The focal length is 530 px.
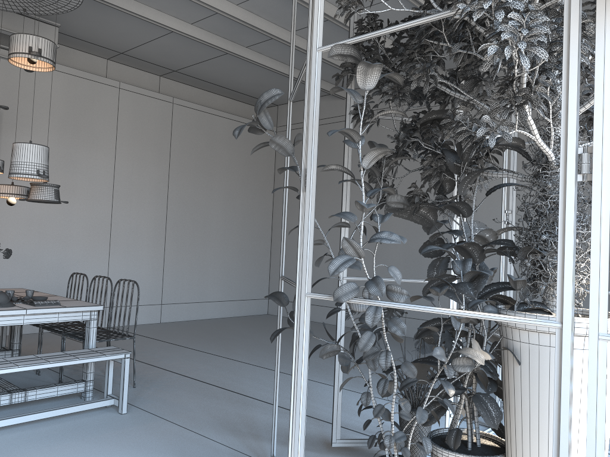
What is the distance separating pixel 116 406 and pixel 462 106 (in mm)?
3461

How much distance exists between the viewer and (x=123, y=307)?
332 inches

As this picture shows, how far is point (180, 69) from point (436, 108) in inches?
171

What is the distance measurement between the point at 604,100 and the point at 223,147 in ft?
28.6

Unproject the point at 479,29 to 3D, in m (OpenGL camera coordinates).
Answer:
(0.82, 0.94, -2.49)

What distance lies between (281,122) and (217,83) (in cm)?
170

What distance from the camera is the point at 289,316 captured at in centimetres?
283

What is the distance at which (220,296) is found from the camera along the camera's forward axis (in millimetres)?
9889

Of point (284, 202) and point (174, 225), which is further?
point (174, 225)

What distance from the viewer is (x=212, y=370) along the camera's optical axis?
5.68 m

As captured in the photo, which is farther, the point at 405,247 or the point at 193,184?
the point at 193,184

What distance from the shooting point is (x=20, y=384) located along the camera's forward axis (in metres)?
4.79

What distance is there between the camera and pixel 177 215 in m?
9.16

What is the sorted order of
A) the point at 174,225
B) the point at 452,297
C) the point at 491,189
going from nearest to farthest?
1. the point at 452,297
2. the point at 491,189
3. the point at 174,225

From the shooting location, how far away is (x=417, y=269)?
858cm

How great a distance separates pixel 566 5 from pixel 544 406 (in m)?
1.67

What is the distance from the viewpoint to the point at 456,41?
3.12m

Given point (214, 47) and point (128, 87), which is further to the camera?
point (128, 87)

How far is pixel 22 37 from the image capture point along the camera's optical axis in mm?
4837

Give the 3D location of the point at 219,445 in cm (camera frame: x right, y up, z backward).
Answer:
(-57, -146, -354)

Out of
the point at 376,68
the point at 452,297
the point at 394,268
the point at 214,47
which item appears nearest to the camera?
the point at 376,68

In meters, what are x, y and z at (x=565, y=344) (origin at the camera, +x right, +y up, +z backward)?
(0.81, -0.36, -1.64)

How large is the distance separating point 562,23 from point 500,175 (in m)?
0.94
